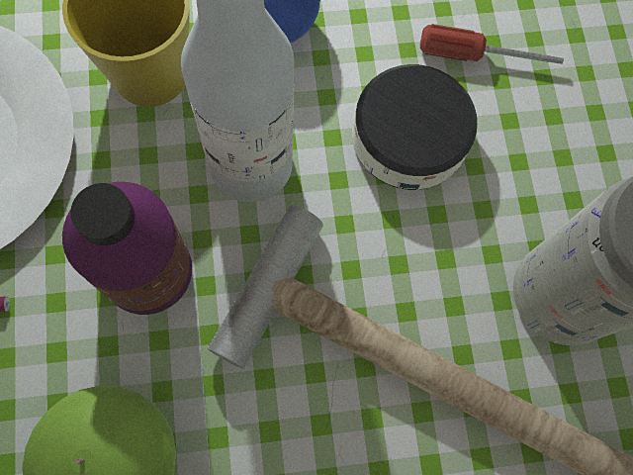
the cup seen at (x=132, y=38) camera distance: 0.516 metres
measured depth of the screwdriver seen at (x=468, y=46): 0.516 metres
depth gap the can seen at (x=413, y=127) vs the spot at (x=158, y=229): 0.091 metres
the bottle seen at (x=128, y=246) depth (from camera): 0.374 metres
camera depth of the spot at (x=39, y=121): 0.495 metres
the spot at (x=606, y=308) depth value: 0.374 metres
distance camera to the spot at (x=575, y=425): 0.459 metres
